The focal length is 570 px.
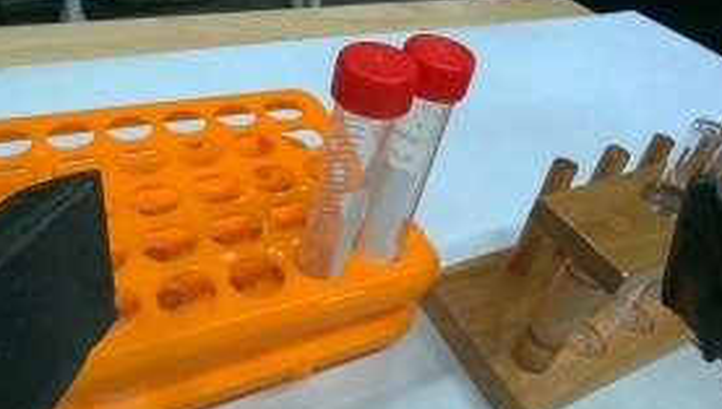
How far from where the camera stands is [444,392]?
0.219 meters

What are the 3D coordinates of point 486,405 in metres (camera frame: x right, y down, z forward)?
(0.046, 0.075, 0.218)

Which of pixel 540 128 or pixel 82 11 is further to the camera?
pixel 82 11

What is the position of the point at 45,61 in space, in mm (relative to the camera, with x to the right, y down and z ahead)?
(-211, -96, 361)

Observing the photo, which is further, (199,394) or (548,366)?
(548,366)

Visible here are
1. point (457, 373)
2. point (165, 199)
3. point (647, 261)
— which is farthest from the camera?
point (457, 373)

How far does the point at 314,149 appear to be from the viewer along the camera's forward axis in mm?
238

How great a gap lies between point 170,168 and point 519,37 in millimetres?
385

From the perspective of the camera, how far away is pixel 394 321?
0.684 ft

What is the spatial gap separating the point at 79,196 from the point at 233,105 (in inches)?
7.29

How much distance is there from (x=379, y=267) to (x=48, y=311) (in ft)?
0.439

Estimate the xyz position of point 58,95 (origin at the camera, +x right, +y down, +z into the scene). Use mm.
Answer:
(-172, -62, 309)

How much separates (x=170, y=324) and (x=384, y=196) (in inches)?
2.90

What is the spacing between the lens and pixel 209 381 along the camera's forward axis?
0.179m

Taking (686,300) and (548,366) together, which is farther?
(548,366)

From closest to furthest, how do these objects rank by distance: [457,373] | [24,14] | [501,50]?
[457,373], [501,50], [24,14]

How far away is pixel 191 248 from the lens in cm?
18.8

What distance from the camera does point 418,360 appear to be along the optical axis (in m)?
0.227

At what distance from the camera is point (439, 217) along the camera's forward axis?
29.5 cm

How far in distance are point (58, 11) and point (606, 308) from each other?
6.044 feet

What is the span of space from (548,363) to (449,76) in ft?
0.389

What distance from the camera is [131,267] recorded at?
0.567 ft

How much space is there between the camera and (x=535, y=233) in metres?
0.239
